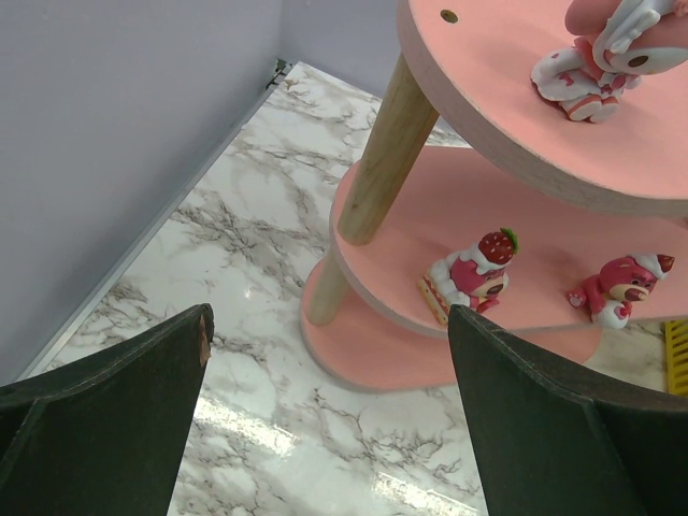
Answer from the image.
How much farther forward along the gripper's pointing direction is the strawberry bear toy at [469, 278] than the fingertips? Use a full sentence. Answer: Along where the gripper points, the separation between its tips and the strawberry bear toy at [469, 278] is 0.082 m.
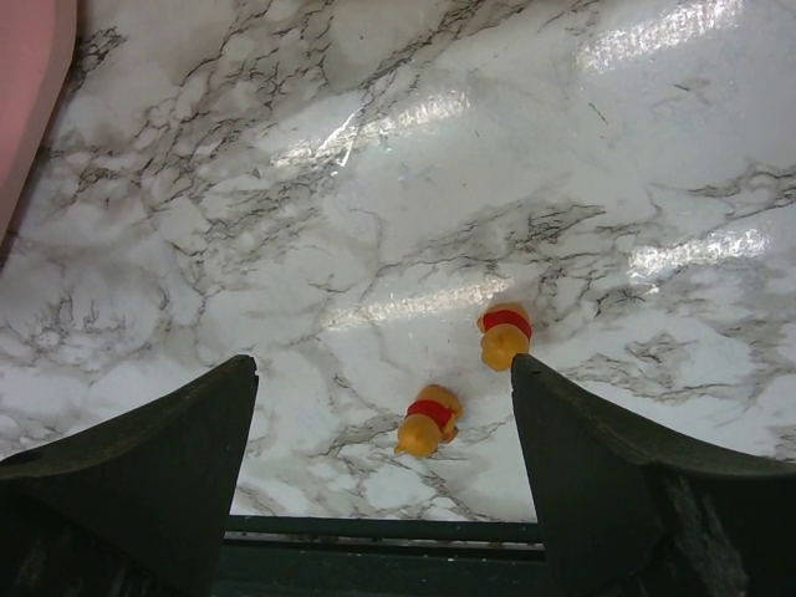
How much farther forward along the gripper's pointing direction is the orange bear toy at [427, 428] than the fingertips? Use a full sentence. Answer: Along where the gripper points, the separation between its tips and the orange bear toy at [427, 428] is 0.048 m.
